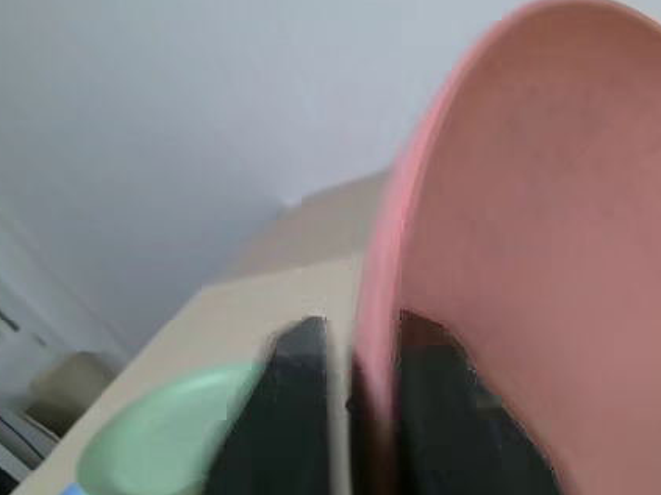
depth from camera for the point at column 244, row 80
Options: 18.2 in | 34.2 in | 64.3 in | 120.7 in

34.2 in

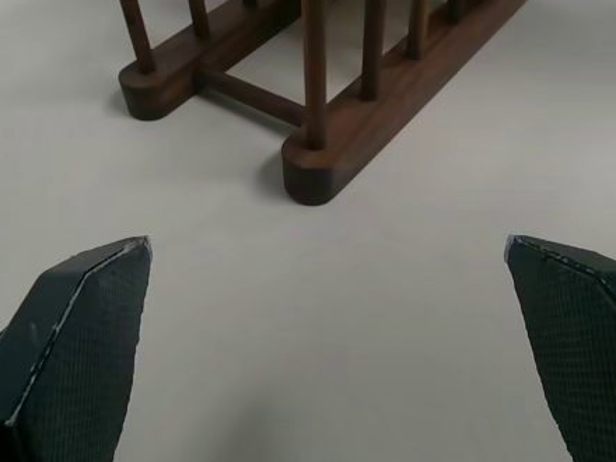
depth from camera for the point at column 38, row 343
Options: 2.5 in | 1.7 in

2.5 in

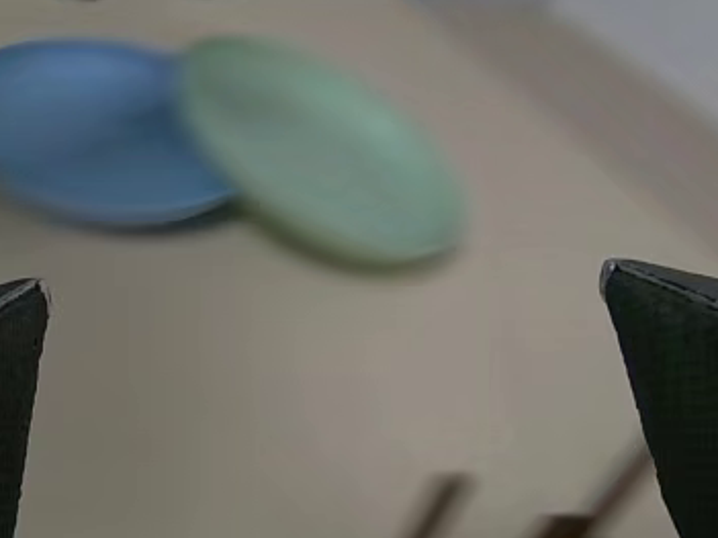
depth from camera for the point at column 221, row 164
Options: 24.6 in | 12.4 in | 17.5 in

17.5 in

